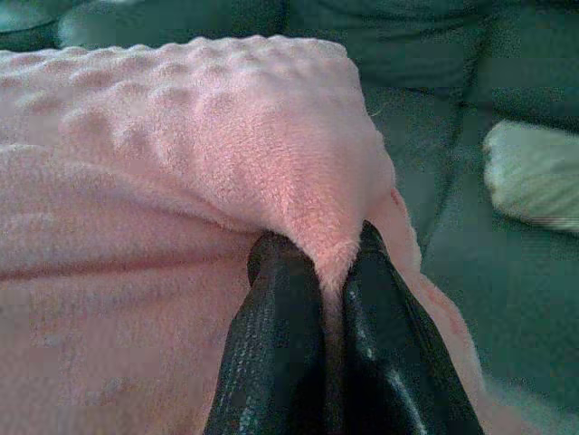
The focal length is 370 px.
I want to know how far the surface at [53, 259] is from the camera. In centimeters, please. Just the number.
8.1

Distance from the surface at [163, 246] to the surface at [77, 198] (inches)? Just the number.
0.9

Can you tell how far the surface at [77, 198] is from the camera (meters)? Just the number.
0.087

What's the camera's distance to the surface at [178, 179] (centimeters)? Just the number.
9.1

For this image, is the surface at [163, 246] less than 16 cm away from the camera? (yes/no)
yes

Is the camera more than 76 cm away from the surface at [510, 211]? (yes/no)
no

